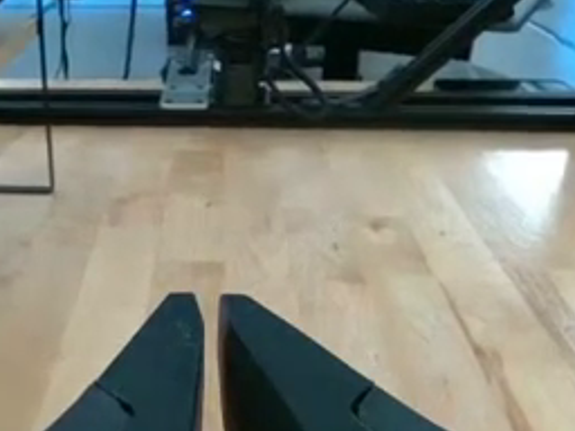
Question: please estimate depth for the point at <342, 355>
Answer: Approximately 429mm.

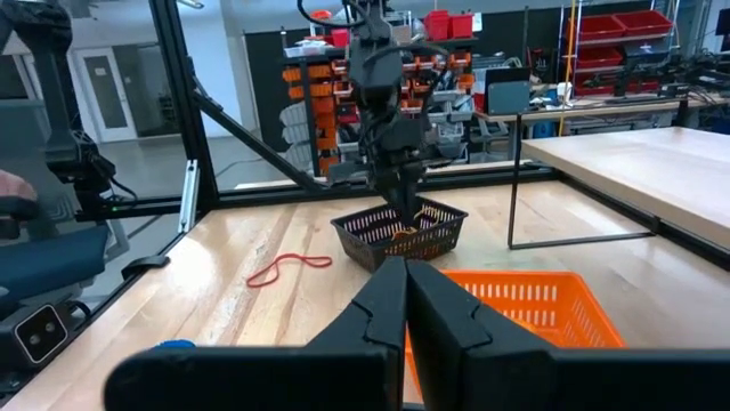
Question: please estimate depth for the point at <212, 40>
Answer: Approximately 3680mm.

